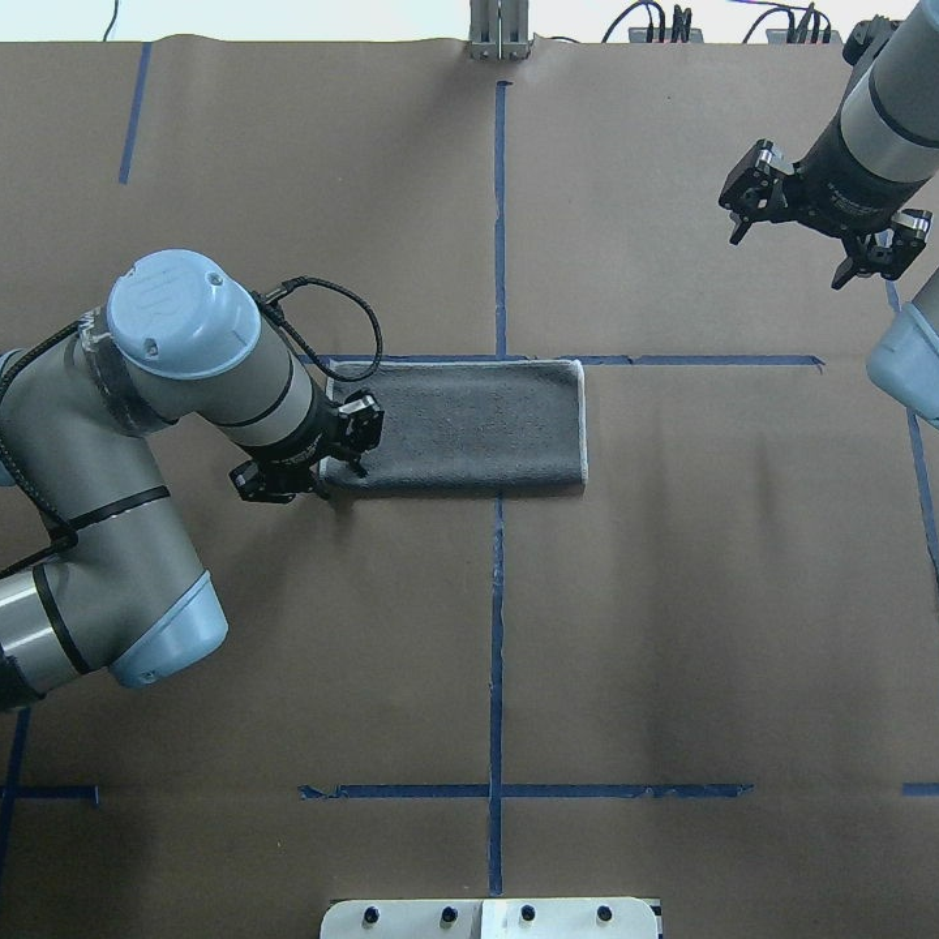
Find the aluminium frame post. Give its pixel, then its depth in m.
(500, 29), 0.991 m
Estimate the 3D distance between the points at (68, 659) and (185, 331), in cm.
20.9
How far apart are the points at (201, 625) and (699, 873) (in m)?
0.444
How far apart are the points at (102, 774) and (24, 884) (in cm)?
9.7
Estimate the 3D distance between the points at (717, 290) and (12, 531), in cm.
71.1
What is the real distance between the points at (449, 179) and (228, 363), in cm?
50.3
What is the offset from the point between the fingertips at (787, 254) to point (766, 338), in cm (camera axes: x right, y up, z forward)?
2.2, -4.8, 14.5
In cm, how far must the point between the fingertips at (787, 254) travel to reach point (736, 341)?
15.6
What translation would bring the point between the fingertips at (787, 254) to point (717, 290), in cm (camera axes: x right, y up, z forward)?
-2.0, 0.4, 17.1
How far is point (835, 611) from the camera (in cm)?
81.4
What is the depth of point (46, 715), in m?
0.771
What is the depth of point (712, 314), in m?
0.920
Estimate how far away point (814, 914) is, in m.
0.727
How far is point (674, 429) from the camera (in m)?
0.876
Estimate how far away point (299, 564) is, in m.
0.824
